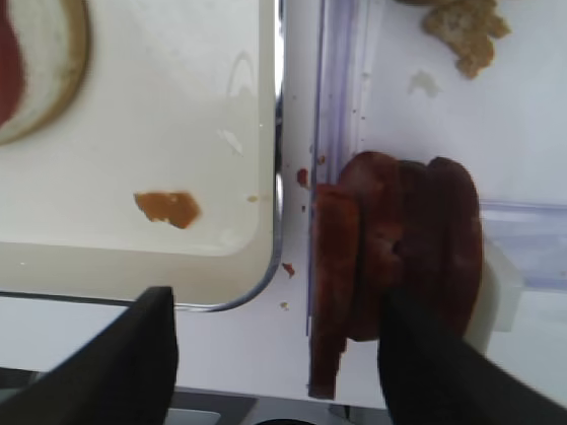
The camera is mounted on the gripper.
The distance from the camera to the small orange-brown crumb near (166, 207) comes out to 20 cm.
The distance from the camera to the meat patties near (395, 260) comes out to 14 cm.
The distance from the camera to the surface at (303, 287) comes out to 21 cm.
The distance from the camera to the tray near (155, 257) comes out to 21 cm.
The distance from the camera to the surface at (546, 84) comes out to 17 cm.
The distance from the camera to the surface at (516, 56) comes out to 17 cm.
